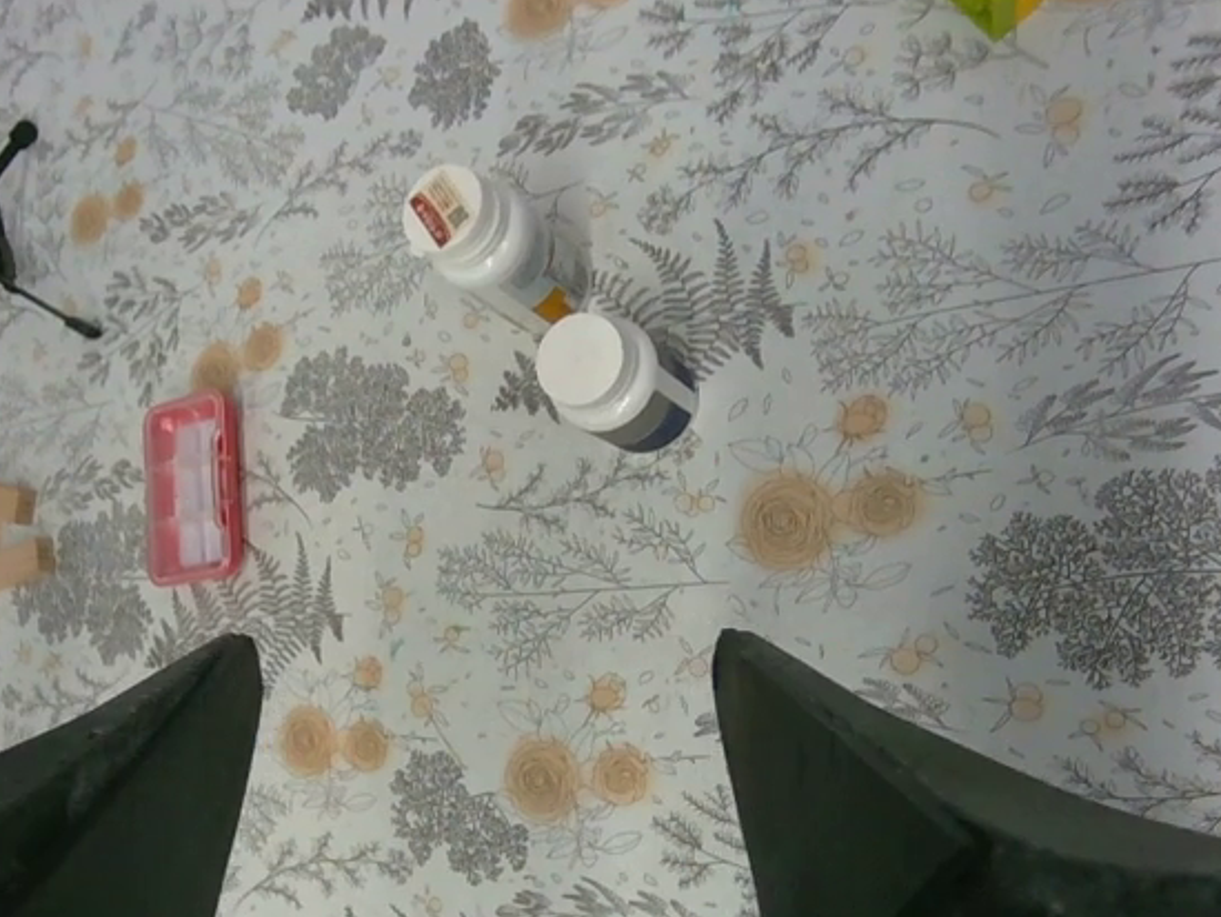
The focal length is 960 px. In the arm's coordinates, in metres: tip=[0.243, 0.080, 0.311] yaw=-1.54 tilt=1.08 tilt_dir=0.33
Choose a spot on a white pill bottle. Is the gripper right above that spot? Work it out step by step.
White pill bottle: at (478, 229)
Spot straight below the gripper: (833, 646)
Offset right in the picture ~ -0.117 m
Offset up in the picture ~ 0.173 m
Picture right, in the arm's axes = (cos(yaw), sin(yaw)) = (cos(-1.54), sin(-1.54)) = (0.031, -1.000)
Picture up, in the arm's axes = (-sin(yaw), cos(yaw)) = (1.000, 0.031)
Move = offset right * picture right + offset up * picture up = -0.117 * (0.031, -1.000) + 0.173 * (1.000, 0.031) = (0.169, 0.122) m
Target = tip + move = (0.243, 0.080) + (0.169, 0.122) = (0.412, 0.202) m
Distance to move = sqrt(0.169**2 + 0.122**2) = 0.208 m
Lined up (within 0.02 m)? 0.208 >= 0.02, so no
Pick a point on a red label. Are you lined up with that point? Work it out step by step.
Red label: at (420, 200)
Spot straight below the gripper: (833, 646)
Offset right in the picture ~ -0.142 m
Offset up in the picture ~ 0.189 m
Picture right, in the arm's axes = (cos(yaw), sin(yaw)) = (cos(-1.54), sin(-1.54)) = (0.031, -1.000)
Picture up, in the arm's axes = (-sin(yaw), cos(yaw)) = (1.000, 0.031)
Move = offset right * picture right + offset up * picture up = -0.142 * (0.031, -1.000) + 0.189 * (1.000, 0.031) = (0.185, 0.148) m
Target = tip + move = (0.243, 0.080) + (0.185, 0.148) = (0.428, 0.228) m
Distance to move = sqrt(0.185**2 + 0.148**2) = 0.237 m
Lined up (within 0.02 m)? 0.237 >= 0.02, so no
